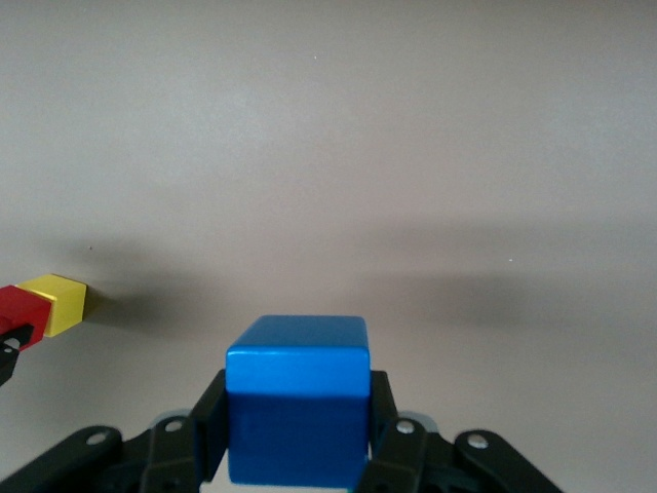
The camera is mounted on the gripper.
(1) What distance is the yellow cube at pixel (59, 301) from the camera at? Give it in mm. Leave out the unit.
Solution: 426
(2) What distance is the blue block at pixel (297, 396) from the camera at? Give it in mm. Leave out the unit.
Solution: 134
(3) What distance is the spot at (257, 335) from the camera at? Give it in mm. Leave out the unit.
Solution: 149
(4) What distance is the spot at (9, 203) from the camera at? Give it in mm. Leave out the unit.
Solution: 455
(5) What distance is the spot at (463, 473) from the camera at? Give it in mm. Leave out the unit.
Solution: 101
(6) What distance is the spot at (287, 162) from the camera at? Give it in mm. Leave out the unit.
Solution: 419
